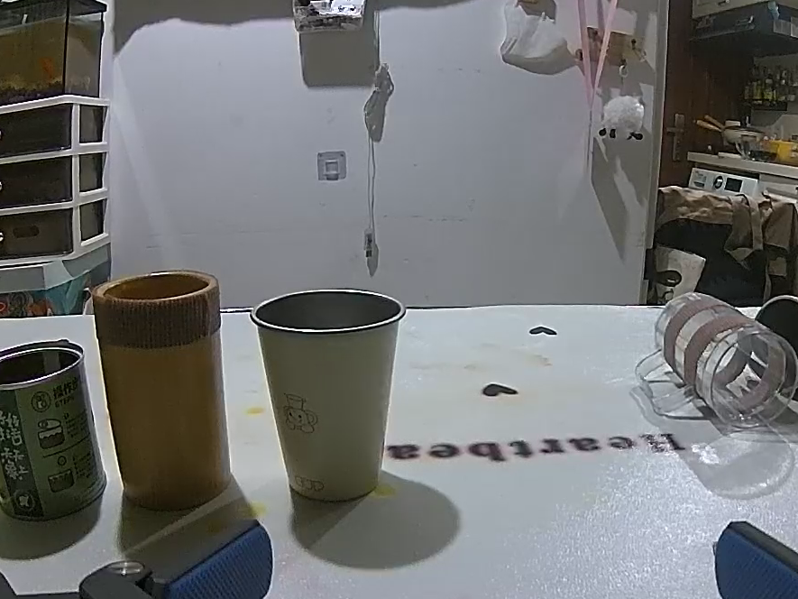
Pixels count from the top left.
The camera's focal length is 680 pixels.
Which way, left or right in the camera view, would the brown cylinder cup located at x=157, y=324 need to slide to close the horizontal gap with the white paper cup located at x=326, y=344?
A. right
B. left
A
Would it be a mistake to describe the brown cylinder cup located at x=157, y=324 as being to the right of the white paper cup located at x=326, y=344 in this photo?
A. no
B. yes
B
